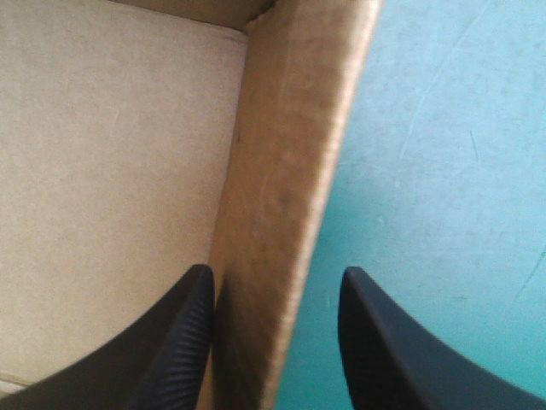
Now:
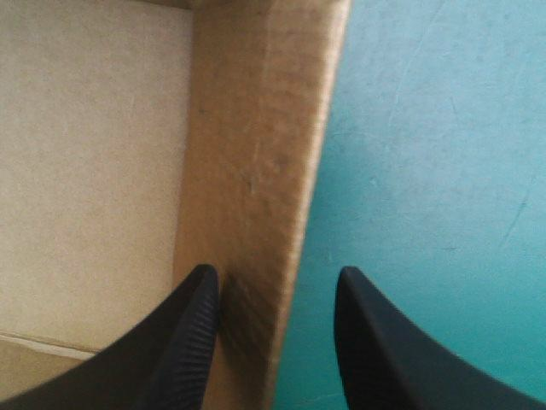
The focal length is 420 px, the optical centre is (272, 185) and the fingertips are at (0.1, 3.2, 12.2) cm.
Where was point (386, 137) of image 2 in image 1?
[396, 171]
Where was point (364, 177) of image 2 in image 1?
[371, 213]
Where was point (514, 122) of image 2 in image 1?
[539, 162]
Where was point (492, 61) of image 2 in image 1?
[518, 93]
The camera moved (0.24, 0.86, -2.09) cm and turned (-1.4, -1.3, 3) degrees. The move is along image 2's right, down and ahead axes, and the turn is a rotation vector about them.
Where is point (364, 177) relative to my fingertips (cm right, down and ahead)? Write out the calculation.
Match in image 1: (371, 213)
Lens distortion: small
With the camera's turn undone = (371, 213) rotated by (1.4, 1.3, -3) degrees = (382, 197)
Parallax in y = 197 - 177 = 20 px
Pixels from centre = 197 - 185 = 12 px
Depth = (focal length * move down - pixels from centre * move ahead) / parallax = (420 * 0.86 - 12 * (-2.09)) / 20 = (361.2 - (-25.08)) / 20 = 386.28 / 20 = 19.3 cm
Right of the camera = (x - centre x) * depth / focal length = (364 - 272) * 19.3 / 420 = 4.2 cm
Down from the camera = (y - centre y) * depth / focal length = (177 - 185) * 19.3 / 420 = -0.4 cm
From the fingertips = (right, down, depth) - fingertips = (4.2, -0.4, 19.3) - (0.1, 3.2, 12.2) = (4.1, -3.6, 7.1) cm
Between the fingers? no
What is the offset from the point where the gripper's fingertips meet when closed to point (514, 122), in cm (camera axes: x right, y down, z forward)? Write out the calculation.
Match in image 1: (539, 162)
Lens distortion: small
With the camera's turn undone = (539, 162) rotated by (1.4, 1.3, -3) degrees = (551, 137)
Parallax in x = 551 - 514 = 37 px
Pixels from centre = 551 - 272 = 279 px
Depth = (focal length * move right - pixels from centre * move ahead) / parallax = (420 * 0.24 - 279 * (-2.09)) / 37 = (100.8 - (-583.11)) / 37 = 683.91 / 37 = 18.5 cm
Right of the camera ≈ 10.5 cm
Down from the camera ≈ -2.7 cm
From the fingertips = (right, down, depth) - fingertips = (10.5, -2.7, 18.5) - (0.1, 3.2, 12.2) = (10.4, -5.9, 6.3) cm
Between the fingers? no
